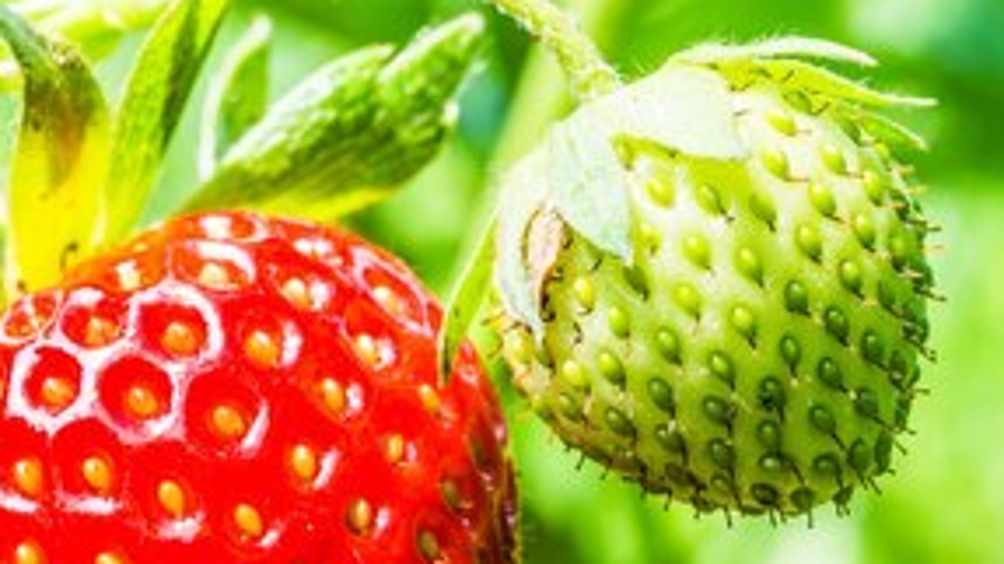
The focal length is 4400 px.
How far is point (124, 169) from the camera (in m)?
0.21
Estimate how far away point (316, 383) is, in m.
0.20
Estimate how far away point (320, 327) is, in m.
0.20
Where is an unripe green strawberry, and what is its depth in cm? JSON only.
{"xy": [725, 282], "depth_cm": 19.3}
